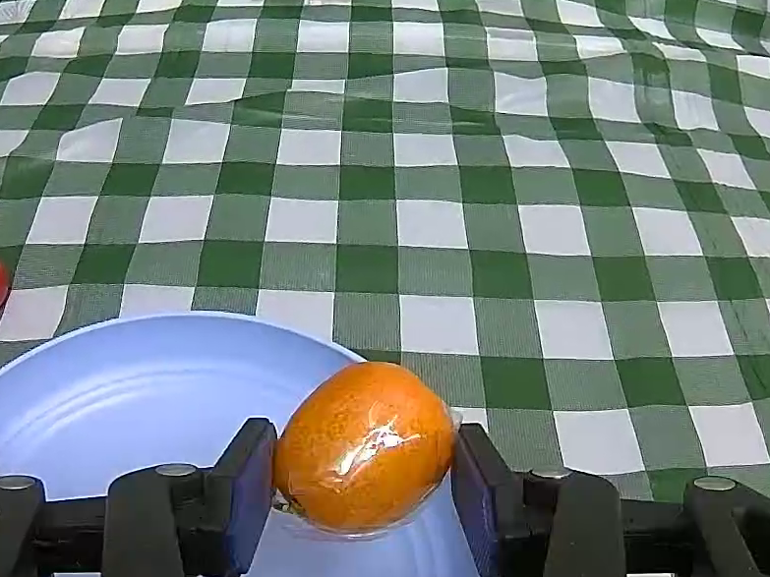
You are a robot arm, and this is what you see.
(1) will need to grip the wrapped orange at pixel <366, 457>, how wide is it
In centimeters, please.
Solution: 3.4 cm.
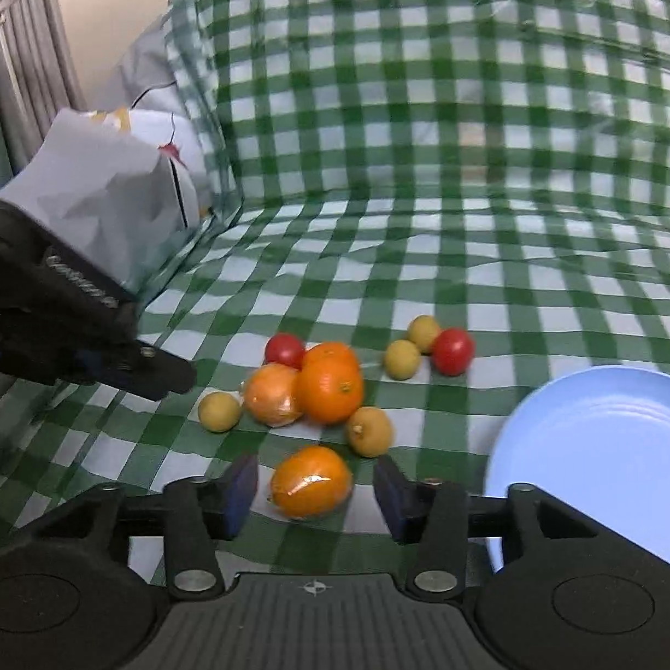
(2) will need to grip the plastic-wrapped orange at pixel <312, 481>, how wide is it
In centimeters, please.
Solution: 4.1 cm.
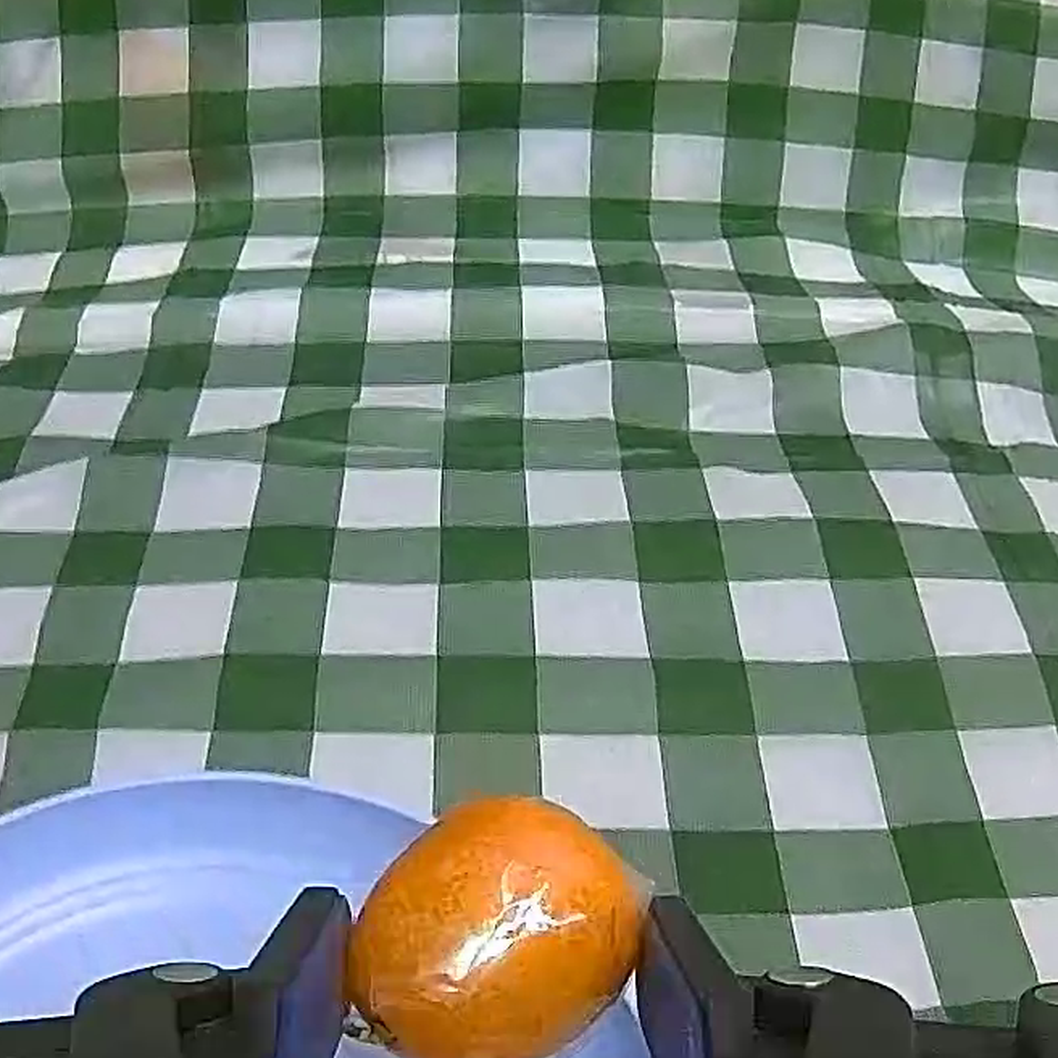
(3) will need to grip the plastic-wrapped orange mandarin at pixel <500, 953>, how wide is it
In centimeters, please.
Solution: 3.5 cm.
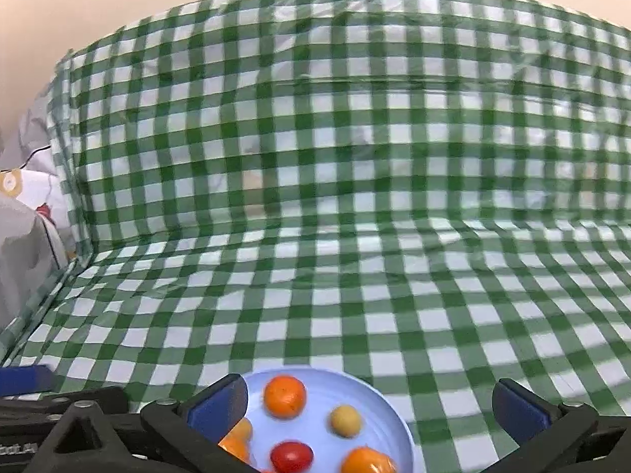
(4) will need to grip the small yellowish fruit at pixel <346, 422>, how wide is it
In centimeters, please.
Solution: 3.0 cm.
